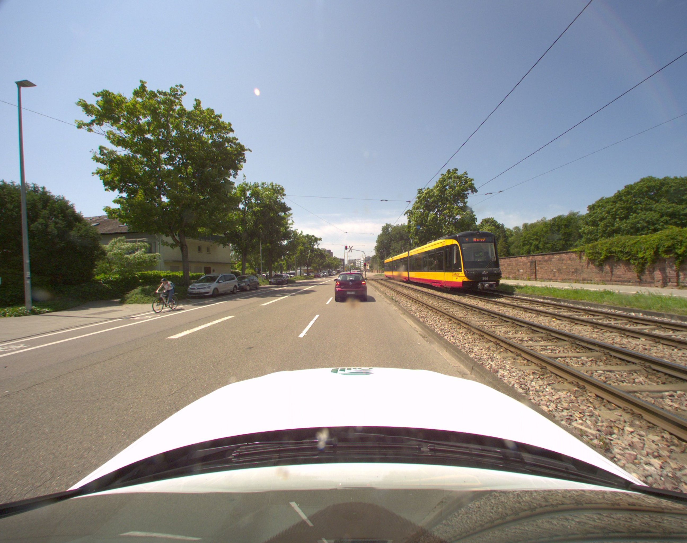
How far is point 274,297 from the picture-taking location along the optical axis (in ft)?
51.3

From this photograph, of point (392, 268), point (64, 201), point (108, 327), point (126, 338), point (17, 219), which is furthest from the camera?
point (392, 268)

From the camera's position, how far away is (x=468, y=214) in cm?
3698

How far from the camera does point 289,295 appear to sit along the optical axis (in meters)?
16.7

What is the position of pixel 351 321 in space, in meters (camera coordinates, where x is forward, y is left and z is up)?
(7.60, -0.09, -1.50)

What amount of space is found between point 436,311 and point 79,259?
19593 millimetres

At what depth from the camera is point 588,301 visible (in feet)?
30.0

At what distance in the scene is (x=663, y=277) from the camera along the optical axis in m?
11.8

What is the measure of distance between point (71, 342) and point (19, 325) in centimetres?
607

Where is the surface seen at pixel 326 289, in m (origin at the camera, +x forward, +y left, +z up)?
(21.24, 1.77, -1.62)

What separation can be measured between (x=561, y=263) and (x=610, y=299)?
10804 millimetres

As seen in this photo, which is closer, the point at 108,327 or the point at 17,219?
the point at 108,327

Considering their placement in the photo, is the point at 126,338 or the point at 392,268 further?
the point at 392,268

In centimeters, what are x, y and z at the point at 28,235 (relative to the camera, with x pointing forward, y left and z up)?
(1140, 1418, 151)

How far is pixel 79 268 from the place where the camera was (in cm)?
1502

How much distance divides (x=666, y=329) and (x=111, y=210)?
992 inches

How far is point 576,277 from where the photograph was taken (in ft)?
54.3

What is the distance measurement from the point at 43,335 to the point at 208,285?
1039 cm

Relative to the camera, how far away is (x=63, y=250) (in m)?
15.0

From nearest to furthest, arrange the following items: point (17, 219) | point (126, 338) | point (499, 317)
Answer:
1. point (126, 338)
2. point (499, 317)
3. point (17, 219)

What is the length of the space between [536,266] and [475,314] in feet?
51.5

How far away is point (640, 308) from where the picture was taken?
752 cm

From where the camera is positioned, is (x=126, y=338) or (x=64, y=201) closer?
(x=126, y=338)
